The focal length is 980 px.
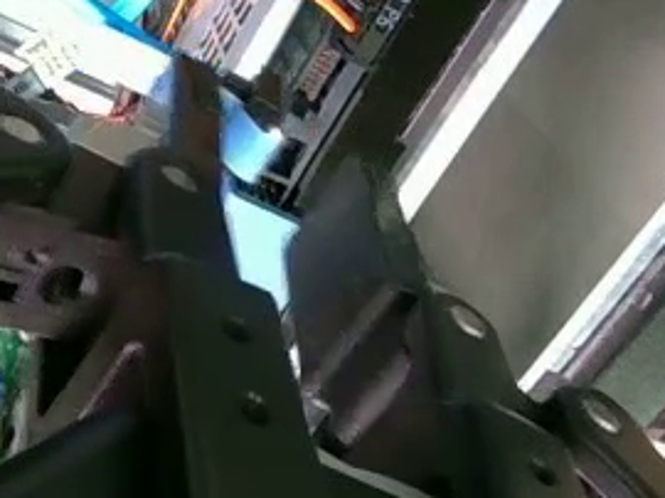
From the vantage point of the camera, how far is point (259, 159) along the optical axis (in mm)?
180

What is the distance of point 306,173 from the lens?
0.19m

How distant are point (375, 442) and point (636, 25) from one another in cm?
16.6

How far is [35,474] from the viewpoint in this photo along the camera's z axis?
0.07m

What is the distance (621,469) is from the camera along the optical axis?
0.12 metres

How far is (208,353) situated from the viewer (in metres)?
0.09

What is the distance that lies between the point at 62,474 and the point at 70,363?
0.04m

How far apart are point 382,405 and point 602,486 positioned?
27mm

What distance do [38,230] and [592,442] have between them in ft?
0.23

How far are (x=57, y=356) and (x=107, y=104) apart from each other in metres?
0.17

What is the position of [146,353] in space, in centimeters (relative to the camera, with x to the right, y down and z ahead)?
(-1.7, 1.0, 9.0)

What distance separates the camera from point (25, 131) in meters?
0.10

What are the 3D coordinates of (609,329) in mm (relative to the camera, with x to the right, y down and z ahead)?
(52, 15, 196)

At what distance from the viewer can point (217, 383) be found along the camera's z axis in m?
0.08

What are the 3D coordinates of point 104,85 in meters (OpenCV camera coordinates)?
(-0.065, -0.047, 0.272)

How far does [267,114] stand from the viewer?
0.18 m

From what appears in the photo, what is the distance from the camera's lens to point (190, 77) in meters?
0.14
